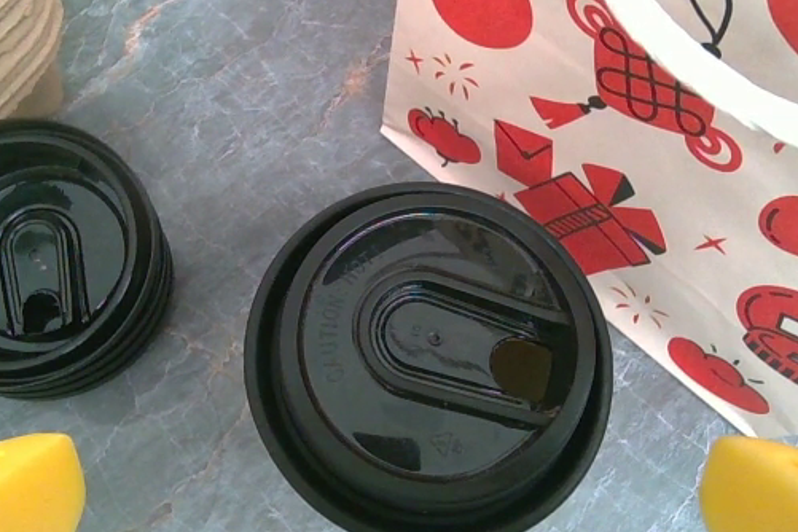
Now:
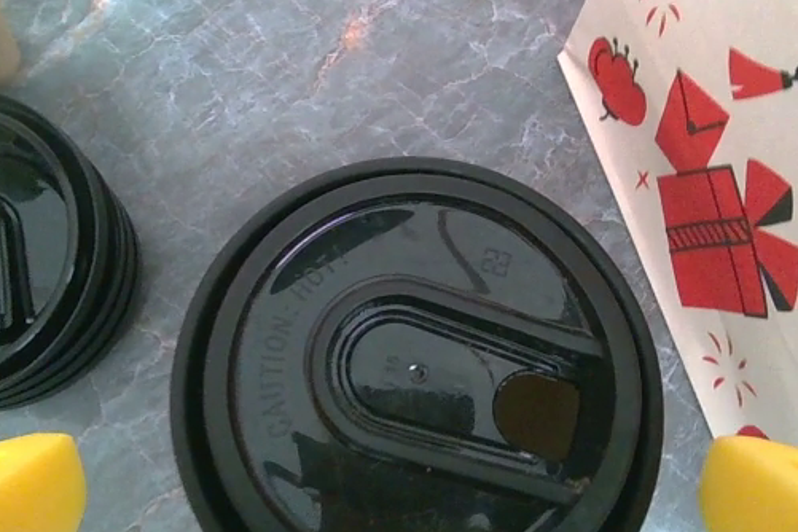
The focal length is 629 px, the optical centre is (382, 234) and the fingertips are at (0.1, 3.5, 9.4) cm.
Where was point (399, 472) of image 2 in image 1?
[425, 406]
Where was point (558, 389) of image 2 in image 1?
[536, 351]
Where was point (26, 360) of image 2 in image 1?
[83, 353]
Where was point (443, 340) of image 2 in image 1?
[452, 314]
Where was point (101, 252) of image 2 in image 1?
[154, 260]
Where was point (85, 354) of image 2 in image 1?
[128, 351]
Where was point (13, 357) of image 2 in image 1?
[73, 350]
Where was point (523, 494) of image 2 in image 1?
[513, 420]
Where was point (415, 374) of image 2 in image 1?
[433, 339]
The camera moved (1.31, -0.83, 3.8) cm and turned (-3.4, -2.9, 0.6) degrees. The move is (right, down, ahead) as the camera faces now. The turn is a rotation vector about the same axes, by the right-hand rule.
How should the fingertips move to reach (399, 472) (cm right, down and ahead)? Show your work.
In image 1: (425, 406)
Lens distortion: small
With the camera's turn undone = (425, 406) rotated by (3.4, 2.9, -0.6) degrees = (458, 367)
Shift in y = 367 - 472 = -105 px
Pixels from centre = 367 - 234 = 133 px
Depth = (focal length × move down - pixels from centre × move ahead) / shift = (629 × (-0.83) - 133 × 3.8) / (-105) = (-522.07 - 505.4) / (-105) = -1027.47 / (-105) = 9.8 cm
Right of the camera = (x - centre x) × depth / focal length = (399 - 382) × 9.8 / 629 = 0.3 cm
Down from the camera = (y - centre y) × depth / focal length = (472 - 234) × 9.8 / 629 = 3.7 cm
Offset = (right, down, depth) - fingertips = (0.3, 3.7, 9.8) - (0.1, 3.5, 9.4) = (0.2, 0.2, 0.4) cm
Between the fingers? yes
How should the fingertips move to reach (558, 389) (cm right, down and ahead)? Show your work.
In image 1: (536, 351)
Lens distortion: small
With the camera's turn undone = (536, 351) rotated by (3.4, 2.9, -0.6) degrees = (570, 312)
Shift in y = 312 - 389 = -77 px
Pixels from centre = 312 - 234 = 78 px
Depth = (focal length × move down - pixels from centre × move ahead) / shift = (629 × (-0.83) - 78 × 3.8) / (-77) = (-522.07 - 296.4) / (-77) = -818.47 / (-77) = 10.6 cm
Right of the camera = (x - centre x) × depth / focal length = (558 - 382) × 10.6 / 629 = 3.0 cm
Down from the camera = (y - centre y) × depth / focal length = (389 - 234) × 10.6 / 629 = 2.6 cm
Offset = (right, down, depth) - fingertips = (3.0, 2.6, 10.6) - (0.1, 3.5, 9.4) = (2.9, -0.9, 1.2) cm
Between the fingers? no
